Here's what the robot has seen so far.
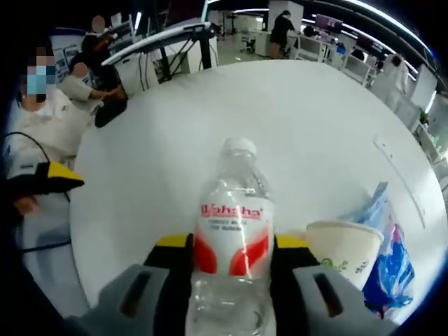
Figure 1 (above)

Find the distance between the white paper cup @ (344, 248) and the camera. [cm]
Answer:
About 6.0 centimeters.
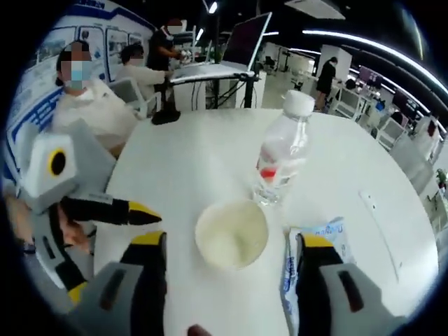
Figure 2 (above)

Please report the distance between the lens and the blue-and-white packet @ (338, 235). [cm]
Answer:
About 17.2 centimeters.
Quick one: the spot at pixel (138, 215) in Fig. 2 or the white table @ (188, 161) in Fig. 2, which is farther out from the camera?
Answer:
The white table @ (188, 161) in Fig. 2.
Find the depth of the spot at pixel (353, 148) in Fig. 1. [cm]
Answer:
About 18.4 centimeters.
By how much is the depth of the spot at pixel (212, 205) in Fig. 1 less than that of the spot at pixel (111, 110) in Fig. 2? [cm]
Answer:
41.1 centimeters.
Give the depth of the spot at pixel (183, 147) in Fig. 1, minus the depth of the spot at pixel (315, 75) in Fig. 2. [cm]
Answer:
-355.9 centimeters.
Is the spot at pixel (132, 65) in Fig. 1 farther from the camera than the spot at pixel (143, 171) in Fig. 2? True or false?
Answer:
True.
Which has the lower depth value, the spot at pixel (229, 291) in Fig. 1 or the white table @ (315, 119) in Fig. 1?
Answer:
The spot at pixel (229, 291) in Fig. 1.
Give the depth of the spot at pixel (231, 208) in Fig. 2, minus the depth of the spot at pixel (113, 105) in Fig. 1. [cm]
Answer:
-9.7 centimeters.
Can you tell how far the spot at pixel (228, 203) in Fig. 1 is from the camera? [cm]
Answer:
About 8.8 centimeters.
